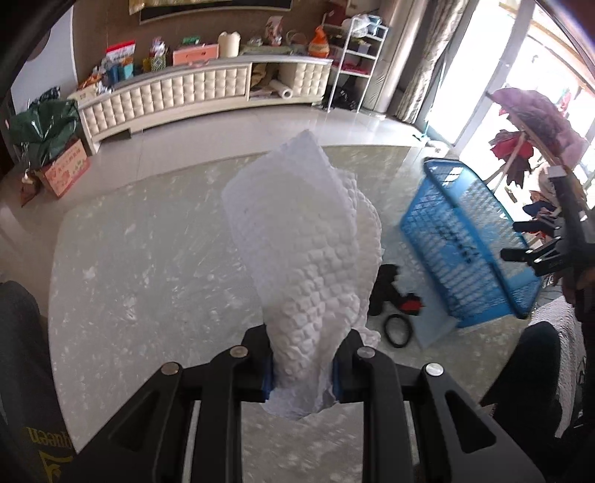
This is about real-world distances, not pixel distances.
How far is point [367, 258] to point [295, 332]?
Approximately 0.046 metres.
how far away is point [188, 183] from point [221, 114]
Approximately 1.231 metres.
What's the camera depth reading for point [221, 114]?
Approximately 1.244 metres.
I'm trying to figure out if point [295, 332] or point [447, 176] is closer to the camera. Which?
Point [295, 332].
